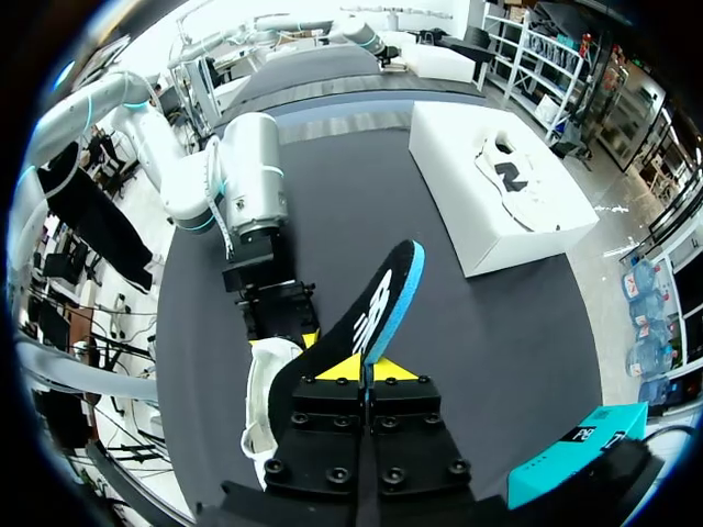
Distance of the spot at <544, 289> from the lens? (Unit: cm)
37.2 cm
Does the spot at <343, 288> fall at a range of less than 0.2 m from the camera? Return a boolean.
false
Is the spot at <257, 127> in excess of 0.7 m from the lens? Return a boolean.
false
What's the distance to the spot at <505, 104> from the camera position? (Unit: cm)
230.4 cm
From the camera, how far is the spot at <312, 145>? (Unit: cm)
56.5 cm
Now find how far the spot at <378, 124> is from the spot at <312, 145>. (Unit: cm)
21.0 cm
